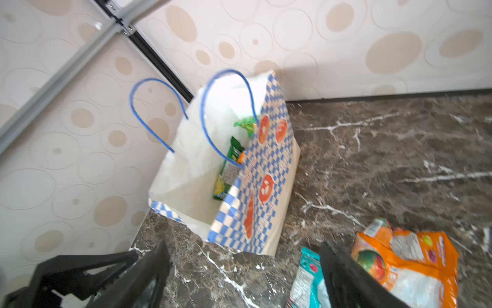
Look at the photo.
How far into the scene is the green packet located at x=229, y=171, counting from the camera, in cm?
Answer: 45.9cm
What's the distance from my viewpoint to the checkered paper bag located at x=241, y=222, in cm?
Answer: 24.8cm
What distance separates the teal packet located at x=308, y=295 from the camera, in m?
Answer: 0.316m
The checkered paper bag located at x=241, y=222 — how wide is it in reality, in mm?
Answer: 273mm
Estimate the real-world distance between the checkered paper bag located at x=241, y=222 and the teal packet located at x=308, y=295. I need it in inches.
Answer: 8.1in
